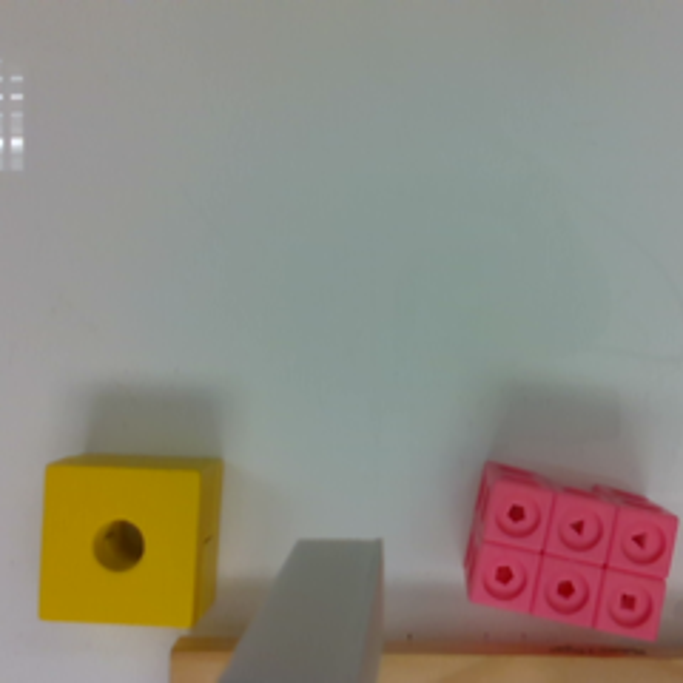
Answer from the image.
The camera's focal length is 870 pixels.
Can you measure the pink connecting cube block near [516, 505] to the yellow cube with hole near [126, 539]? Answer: About 13.4 centimeters apart.
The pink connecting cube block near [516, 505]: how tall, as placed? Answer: I'd say 3.7 centimeters.
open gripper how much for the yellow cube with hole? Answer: Best guess: 5.4 centimeters.
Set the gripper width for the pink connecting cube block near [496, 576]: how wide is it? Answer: I'd put it at 2.2 centimeters.
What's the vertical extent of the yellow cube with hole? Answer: It stands 2.8 centimeters high.
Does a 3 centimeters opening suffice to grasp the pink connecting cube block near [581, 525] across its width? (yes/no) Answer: Yes.
